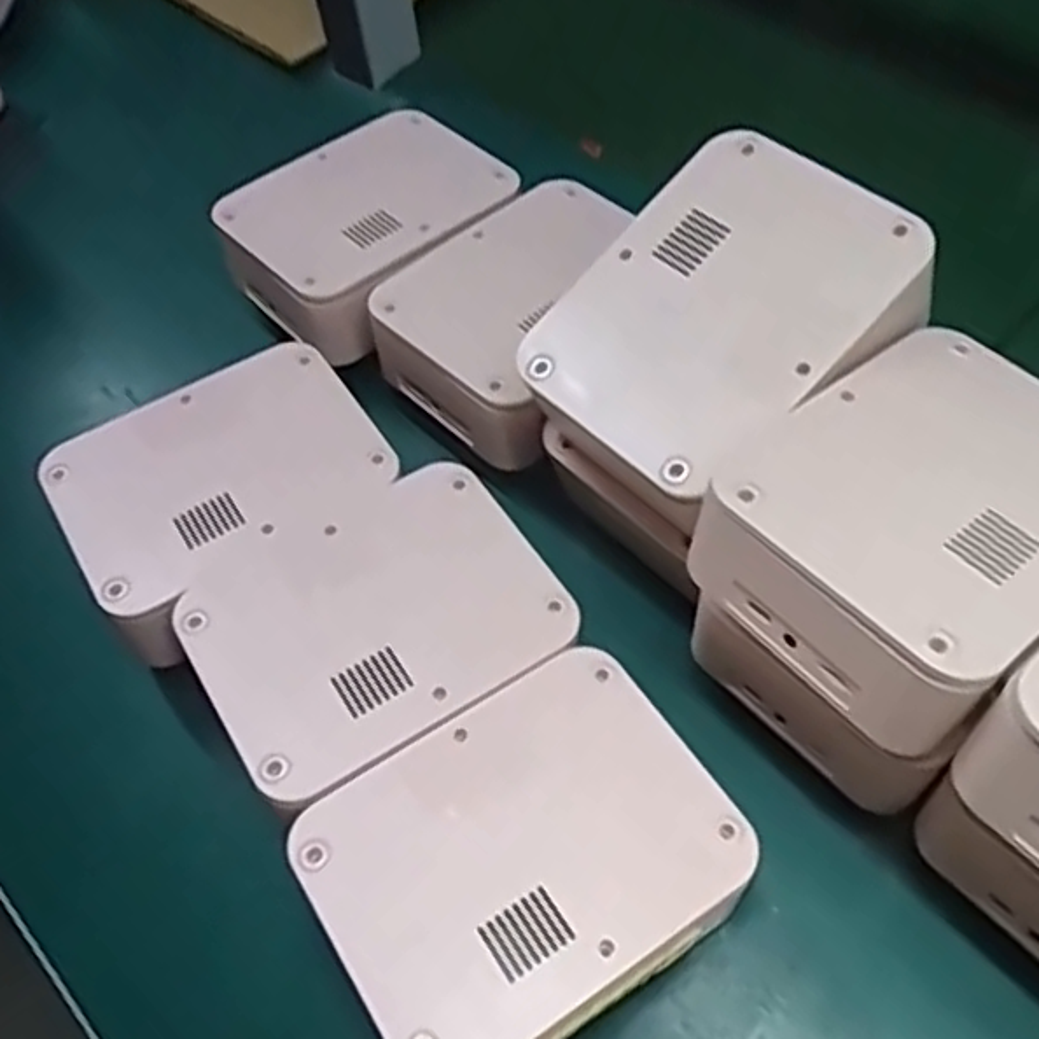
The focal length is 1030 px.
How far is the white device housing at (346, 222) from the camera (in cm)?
50.6
